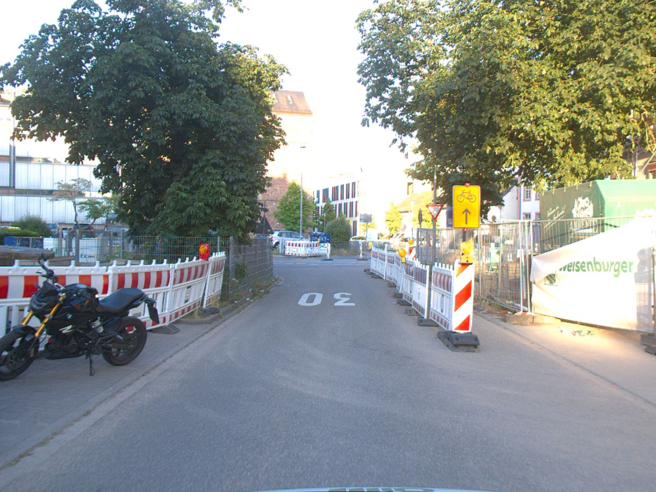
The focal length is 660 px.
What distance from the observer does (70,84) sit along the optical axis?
17307mm

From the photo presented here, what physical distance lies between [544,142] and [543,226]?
1902 millimetres

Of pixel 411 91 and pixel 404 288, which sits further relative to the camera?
pixel 404 288

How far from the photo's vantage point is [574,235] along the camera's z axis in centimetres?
1304

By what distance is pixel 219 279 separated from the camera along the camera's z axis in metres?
14.6

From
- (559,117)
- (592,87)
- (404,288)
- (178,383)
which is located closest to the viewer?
(178,383)

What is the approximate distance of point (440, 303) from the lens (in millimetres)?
12110

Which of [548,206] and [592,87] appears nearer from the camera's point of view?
[592,87]

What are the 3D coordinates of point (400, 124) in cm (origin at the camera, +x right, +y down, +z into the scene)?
(184, -293, 1672)

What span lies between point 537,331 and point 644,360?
2.94 metres

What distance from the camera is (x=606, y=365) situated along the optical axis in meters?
8.53

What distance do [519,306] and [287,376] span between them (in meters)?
8.43

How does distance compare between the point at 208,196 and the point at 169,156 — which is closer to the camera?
the point at 208,196

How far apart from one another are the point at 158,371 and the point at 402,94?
1011 cm

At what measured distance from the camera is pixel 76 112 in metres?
17.2

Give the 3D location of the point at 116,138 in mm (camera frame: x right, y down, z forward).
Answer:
(-5164, -2505, 16296)

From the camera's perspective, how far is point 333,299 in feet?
55.6

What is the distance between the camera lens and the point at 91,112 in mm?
16295

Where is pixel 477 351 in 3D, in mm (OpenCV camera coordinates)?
(2174, 1463, 9585)

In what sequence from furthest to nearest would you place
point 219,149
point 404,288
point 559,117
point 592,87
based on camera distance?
1. point 404,288
2. point 219,149
3. point 559,117
4. point 592,87

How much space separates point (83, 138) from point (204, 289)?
504 cm

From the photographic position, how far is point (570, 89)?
14.3 metres

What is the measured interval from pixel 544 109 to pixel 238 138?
25.6 ft
